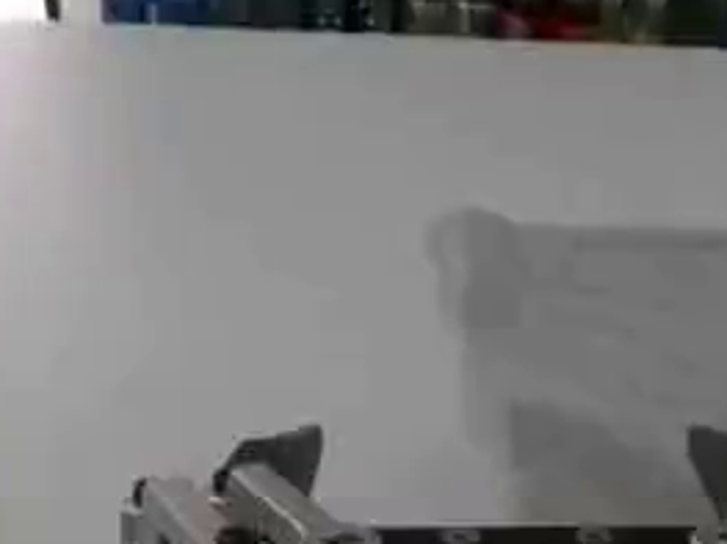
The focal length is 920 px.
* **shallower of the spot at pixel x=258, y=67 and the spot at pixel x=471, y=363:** spot at pixel x=471, y=363
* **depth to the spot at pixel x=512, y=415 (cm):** 33
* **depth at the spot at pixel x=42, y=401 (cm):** 32
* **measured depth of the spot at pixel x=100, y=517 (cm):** 29
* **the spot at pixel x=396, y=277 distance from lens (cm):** 39
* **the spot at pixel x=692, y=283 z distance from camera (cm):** 39
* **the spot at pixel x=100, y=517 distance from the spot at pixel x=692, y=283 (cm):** 26
